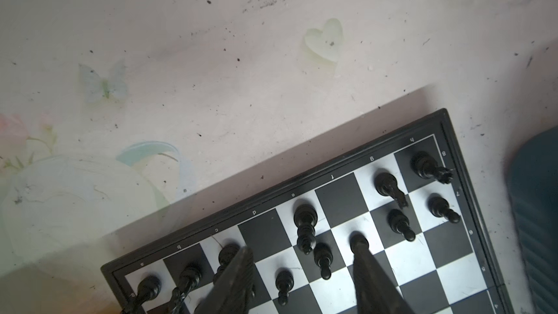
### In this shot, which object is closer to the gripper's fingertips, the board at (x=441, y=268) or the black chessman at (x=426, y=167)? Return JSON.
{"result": "black chessman"}

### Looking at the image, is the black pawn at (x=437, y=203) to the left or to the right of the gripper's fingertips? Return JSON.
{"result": "right"}

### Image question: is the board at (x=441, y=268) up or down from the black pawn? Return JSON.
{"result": "down"}

